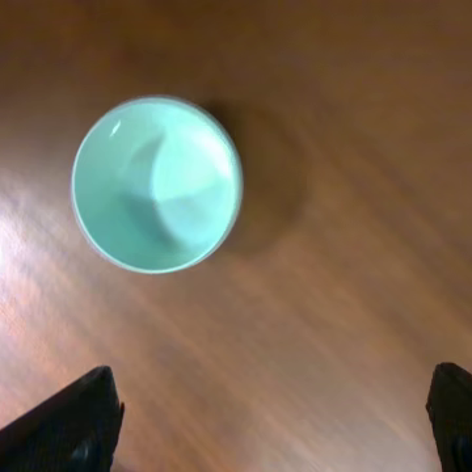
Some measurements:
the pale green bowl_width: 123 mm
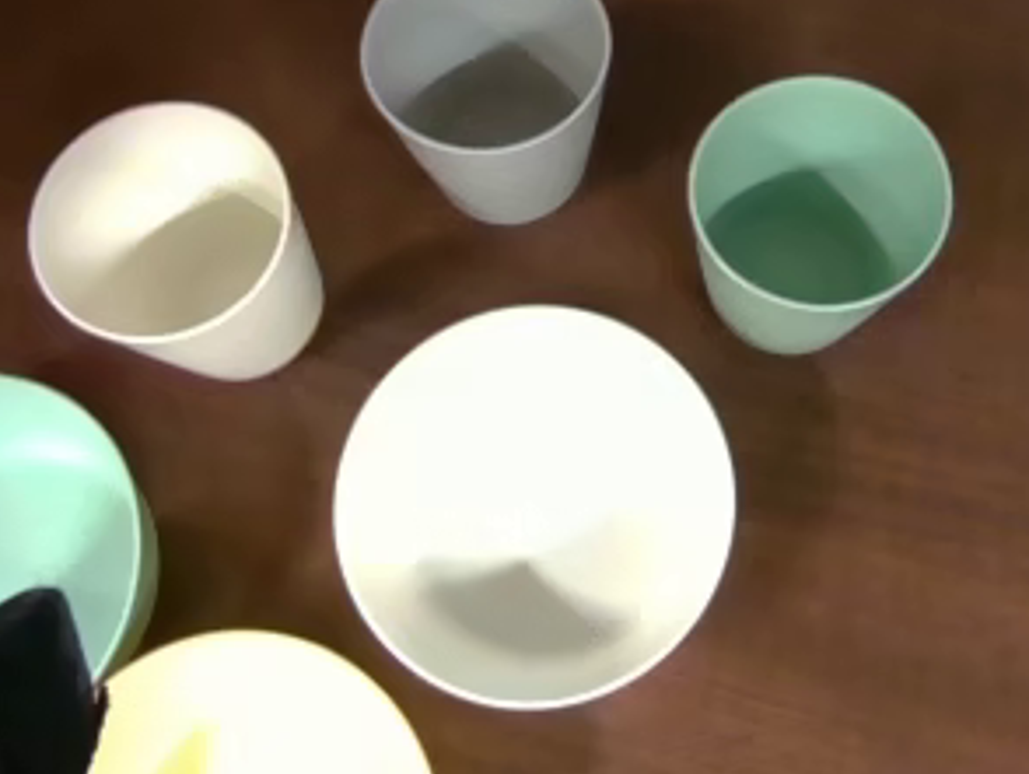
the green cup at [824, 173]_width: 83 mm
